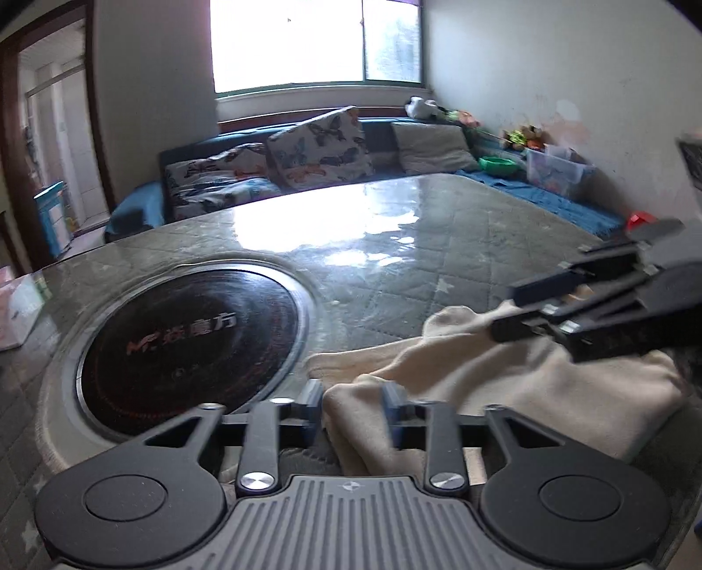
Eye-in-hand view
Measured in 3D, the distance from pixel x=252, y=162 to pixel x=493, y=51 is 82 in.
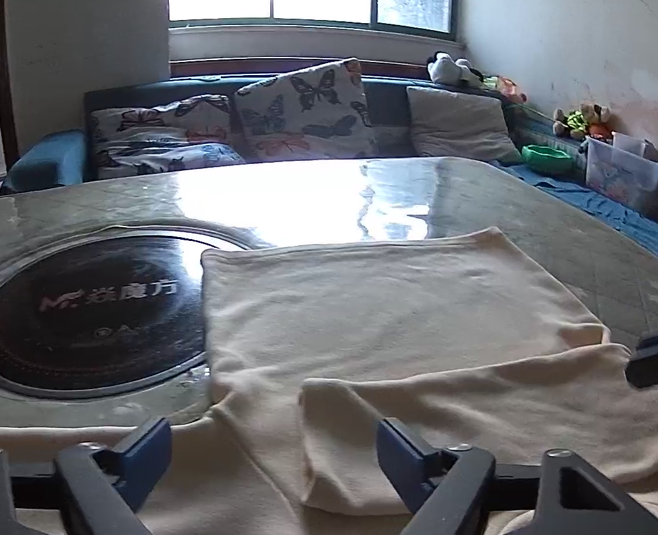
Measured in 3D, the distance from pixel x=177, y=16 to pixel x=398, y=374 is 114 in.
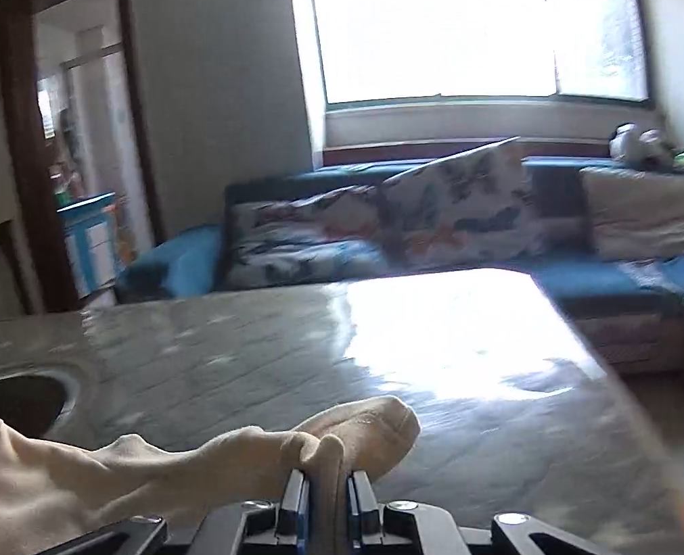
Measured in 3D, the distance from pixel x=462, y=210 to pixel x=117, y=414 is 69 in.
